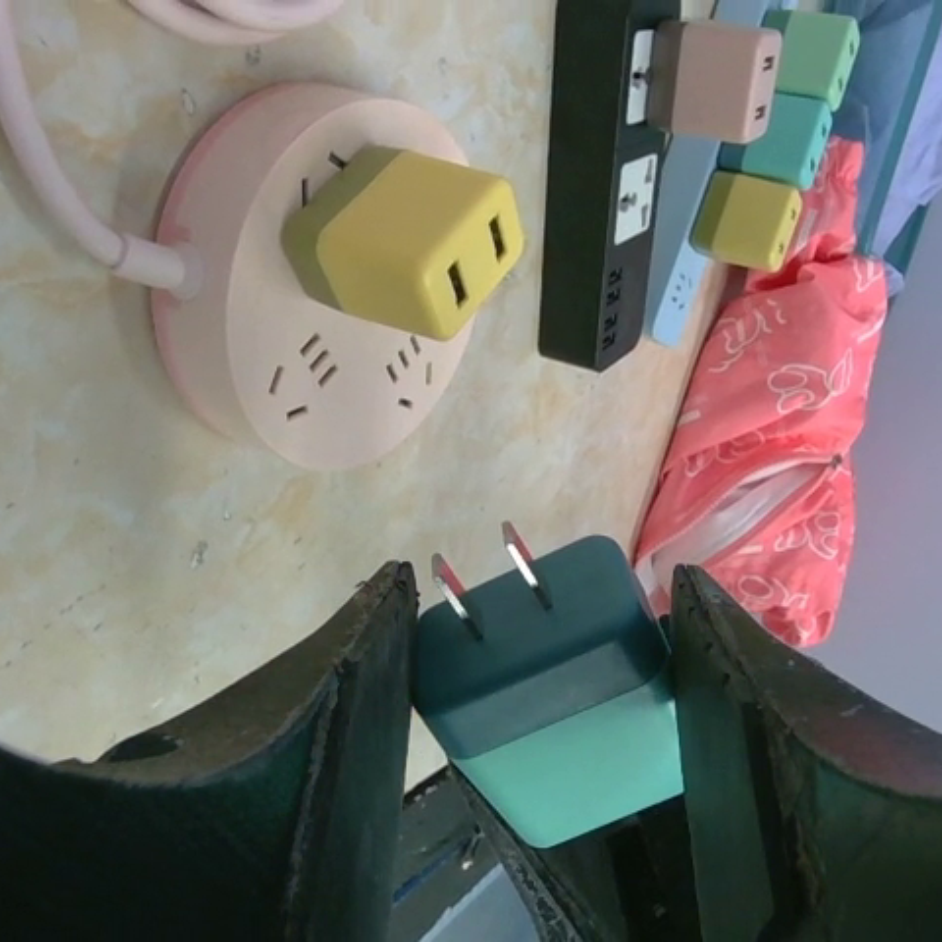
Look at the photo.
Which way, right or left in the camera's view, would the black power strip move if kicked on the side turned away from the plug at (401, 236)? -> left
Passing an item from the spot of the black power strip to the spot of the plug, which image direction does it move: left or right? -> left
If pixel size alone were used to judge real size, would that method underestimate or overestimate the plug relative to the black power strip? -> overestimate
